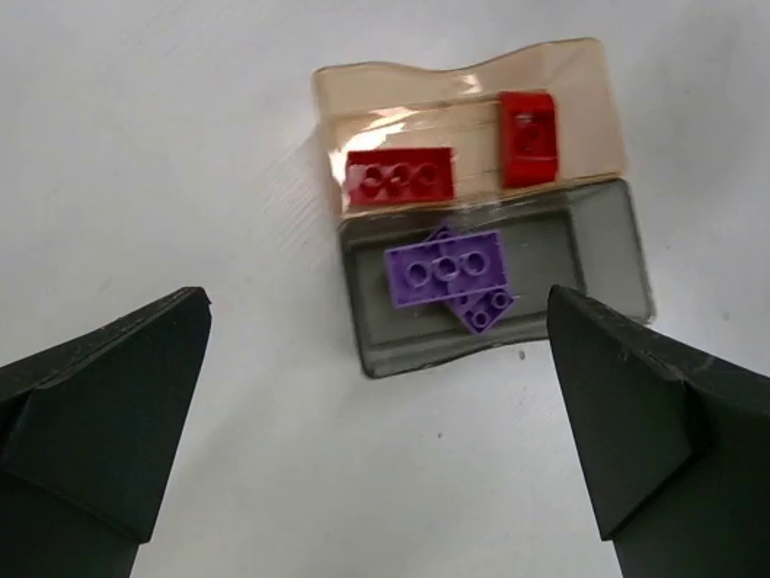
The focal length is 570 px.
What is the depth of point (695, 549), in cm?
7.9
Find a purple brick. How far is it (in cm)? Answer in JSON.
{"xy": [435, 271], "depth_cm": 29.7}
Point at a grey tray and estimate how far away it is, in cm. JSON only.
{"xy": [574, 239], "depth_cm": 36.5}
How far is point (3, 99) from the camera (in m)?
0.325
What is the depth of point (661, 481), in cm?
8.7
